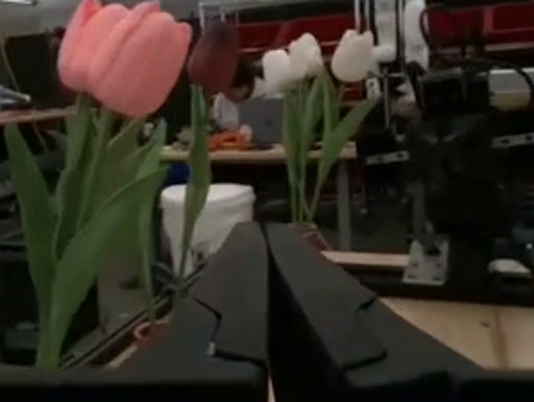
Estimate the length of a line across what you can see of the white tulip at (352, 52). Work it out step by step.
Real span ≈ 4.7 cm
Endpoints: (352, 31), (352, 81)
Span in pixels = 81 − 31 = 50 px
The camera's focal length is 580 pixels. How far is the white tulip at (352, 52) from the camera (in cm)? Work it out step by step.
Distance = focal length × real span ÷ span in pixels = 580 × 4.7 ÷ 50 = 54.5 cm
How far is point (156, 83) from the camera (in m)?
0.237
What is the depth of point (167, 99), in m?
0.256
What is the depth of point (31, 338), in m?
2.445
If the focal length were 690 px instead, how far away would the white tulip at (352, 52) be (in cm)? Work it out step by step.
Distance = focal length × real span ÷ span in pixels = 690 × 4.7 ÷ 50 = 64.9 cm
